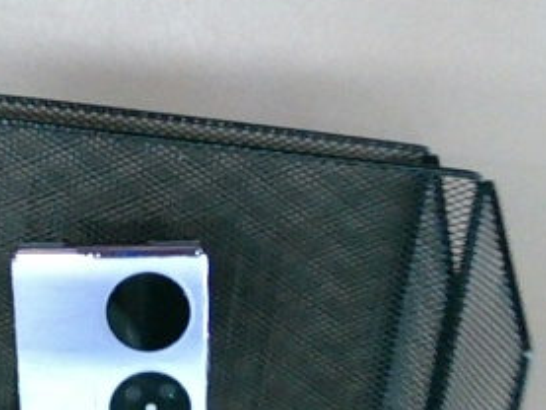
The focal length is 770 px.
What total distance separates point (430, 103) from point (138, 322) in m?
0.177

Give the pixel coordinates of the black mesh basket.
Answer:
(172, 123)

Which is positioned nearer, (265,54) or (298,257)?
(265,54)

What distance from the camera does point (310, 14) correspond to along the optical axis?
0.356 meters

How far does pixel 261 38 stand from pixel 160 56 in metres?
0.047

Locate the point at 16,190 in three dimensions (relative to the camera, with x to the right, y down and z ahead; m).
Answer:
(-0.121, -0.007, 0.348)

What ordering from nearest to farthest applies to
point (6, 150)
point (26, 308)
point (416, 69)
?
point (26, 308) → point (6, 150) → point (416, 69)

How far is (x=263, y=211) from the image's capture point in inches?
14.59

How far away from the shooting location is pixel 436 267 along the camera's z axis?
350 mm

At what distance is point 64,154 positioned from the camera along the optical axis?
0.348 meters

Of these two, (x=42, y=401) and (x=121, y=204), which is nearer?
(x=42, y=401)

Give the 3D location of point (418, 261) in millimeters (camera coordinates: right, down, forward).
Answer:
(66, 26, 375)

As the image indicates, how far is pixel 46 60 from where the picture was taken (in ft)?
1.113

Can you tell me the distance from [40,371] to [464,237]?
0.579ft

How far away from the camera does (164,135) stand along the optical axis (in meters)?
0.354

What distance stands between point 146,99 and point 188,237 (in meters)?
0.069

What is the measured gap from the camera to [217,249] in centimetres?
37.1

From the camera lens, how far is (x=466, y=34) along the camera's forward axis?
1.215ft

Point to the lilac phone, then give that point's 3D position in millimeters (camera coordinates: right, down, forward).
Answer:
[109, 351], at (-63, 56, 290)
